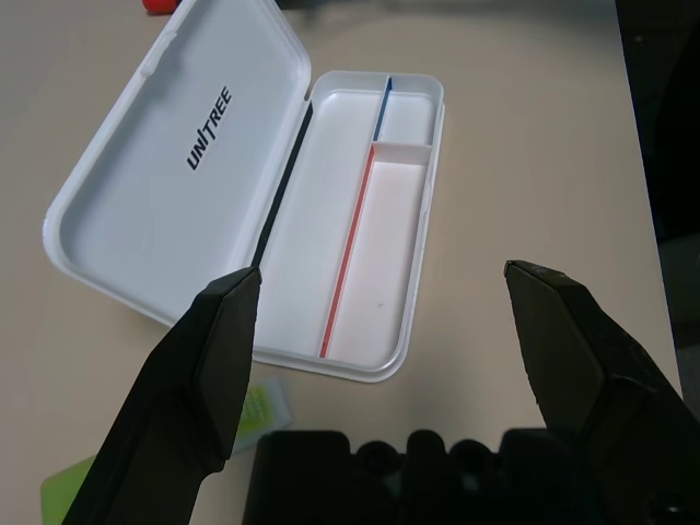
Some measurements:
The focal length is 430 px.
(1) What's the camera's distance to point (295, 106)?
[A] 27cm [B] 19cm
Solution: [A]
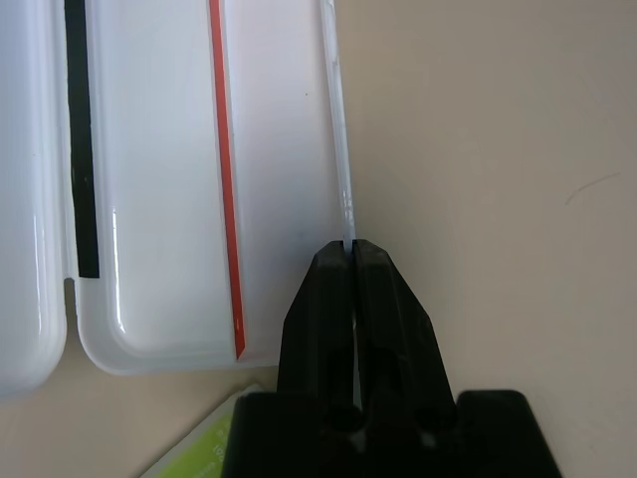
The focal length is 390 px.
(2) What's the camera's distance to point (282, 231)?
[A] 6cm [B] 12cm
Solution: [B]
